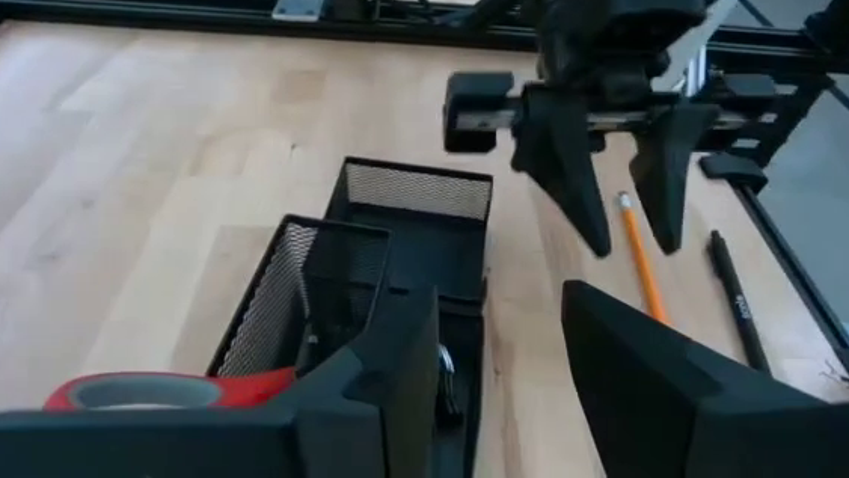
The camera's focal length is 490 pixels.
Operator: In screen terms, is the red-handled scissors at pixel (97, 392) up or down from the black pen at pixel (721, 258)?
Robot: Down.
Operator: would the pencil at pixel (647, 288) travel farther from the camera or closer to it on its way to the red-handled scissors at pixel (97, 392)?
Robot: Closer.
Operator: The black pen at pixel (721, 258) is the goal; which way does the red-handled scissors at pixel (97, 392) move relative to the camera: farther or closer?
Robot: Farther.
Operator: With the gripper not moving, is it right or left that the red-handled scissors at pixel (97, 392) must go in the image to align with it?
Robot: Right.
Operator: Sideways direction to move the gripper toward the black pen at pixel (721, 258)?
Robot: Right.
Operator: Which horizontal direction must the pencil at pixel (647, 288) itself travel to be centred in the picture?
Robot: Left.
